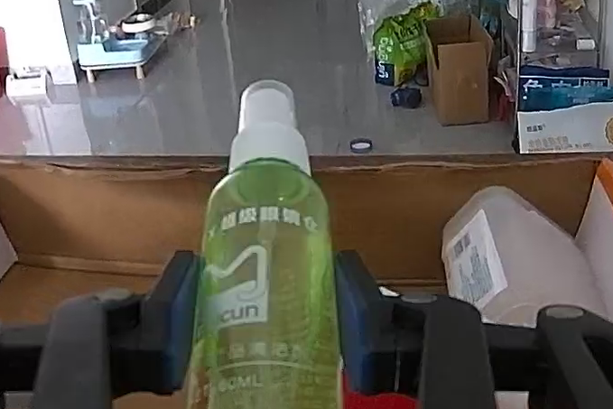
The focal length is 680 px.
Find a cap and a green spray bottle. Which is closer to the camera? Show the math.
Cap: at (265, 106), depth ≈ 18.5 cm
Green spray bottle: at (265, 322), depth ≈ 11.6 cm
Comparison: 11.6 < 18.5
Answer: green spray bottle
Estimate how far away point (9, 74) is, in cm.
288.1
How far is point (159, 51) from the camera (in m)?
3.13
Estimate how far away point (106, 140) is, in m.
2.33
